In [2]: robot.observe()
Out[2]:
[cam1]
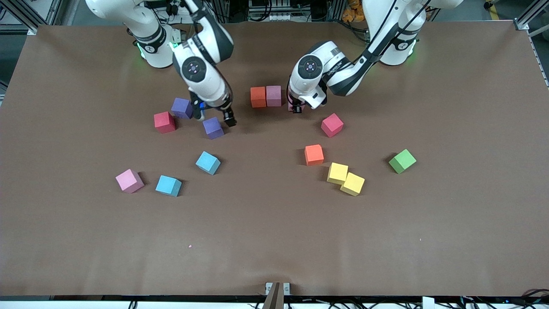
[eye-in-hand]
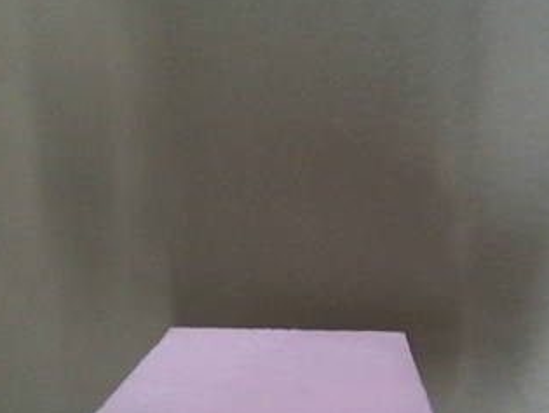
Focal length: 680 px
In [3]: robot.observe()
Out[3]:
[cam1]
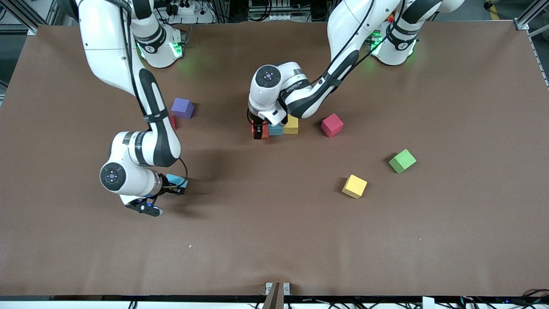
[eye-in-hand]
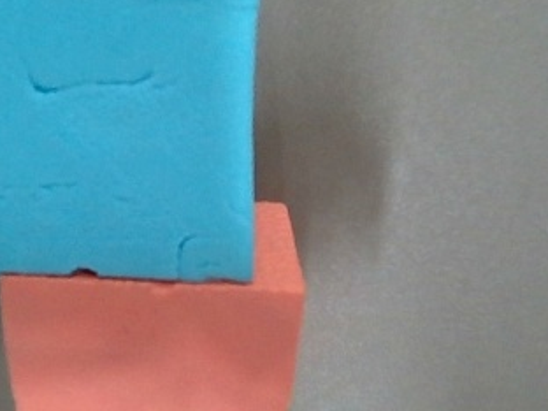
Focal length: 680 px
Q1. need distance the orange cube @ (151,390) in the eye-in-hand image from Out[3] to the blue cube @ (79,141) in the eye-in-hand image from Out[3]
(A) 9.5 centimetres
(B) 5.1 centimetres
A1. B

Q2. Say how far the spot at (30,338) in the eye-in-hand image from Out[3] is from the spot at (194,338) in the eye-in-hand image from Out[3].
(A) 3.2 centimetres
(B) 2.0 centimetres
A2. A

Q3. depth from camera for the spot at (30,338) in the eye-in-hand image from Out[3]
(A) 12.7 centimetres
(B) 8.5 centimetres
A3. A

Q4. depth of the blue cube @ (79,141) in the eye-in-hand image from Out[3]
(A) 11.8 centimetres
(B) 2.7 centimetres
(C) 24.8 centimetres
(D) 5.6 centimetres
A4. A

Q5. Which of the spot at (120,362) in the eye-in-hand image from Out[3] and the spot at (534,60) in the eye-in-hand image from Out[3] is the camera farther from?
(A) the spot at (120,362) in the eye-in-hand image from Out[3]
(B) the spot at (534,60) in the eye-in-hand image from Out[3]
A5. B

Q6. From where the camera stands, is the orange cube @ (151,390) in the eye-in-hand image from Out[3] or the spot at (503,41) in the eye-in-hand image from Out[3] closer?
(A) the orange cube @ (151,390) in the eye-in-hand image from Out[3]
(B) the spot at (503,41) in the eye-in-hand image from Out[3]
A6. A

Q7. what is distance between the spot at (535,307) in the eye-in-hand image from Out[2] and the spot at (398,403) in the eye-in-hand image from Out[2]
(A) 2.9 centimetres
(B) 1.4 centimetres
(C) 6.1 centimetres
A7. C

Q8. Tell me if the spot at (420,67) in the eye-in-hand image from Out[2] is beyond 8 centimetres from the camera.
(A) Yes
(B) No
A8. A

